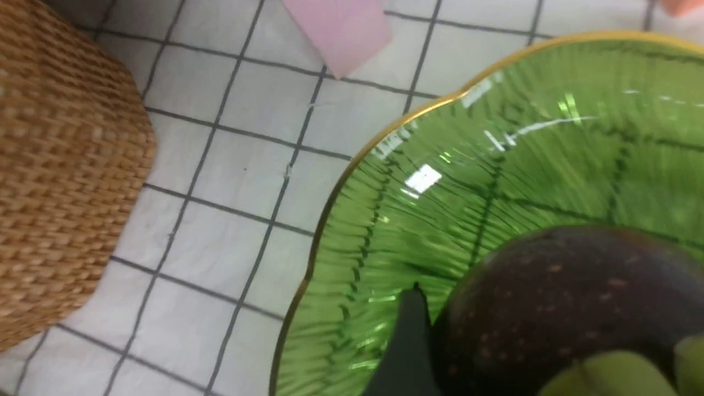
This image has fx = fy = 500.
Query: Compare the depth of the mangosteen located at column 560, row 307 and the point at column 442, row 100. Which is farther?
Result: The point at column 442, row 100
Query: Between the mangosteen located at column 560, row 307 and the plate located at column 494, row 164, what's the distance?
Result: 14.6 cm
Query: how far past the plate located at column 494, row 164 is the point at column 386, row 43, depth-wise
Result: 3.6 cm
Query: How far does the camera sit from the point at column 126, row 308?
Result: 25.6 cm
Query: I want to know how far the point at column 379, row 74 is from the point at column 442, row 100.
Result: 6.1 cm
Query: From the point at column 203, row 271, how far is the point at column 513, row 356?
Result: 19.7 cm
Query: The point at column 203, row 271 — depth?
Result: 25.3 cm
Query: Depth estimate for the point at column 513, row 356, please.
Result: 8.7 cm
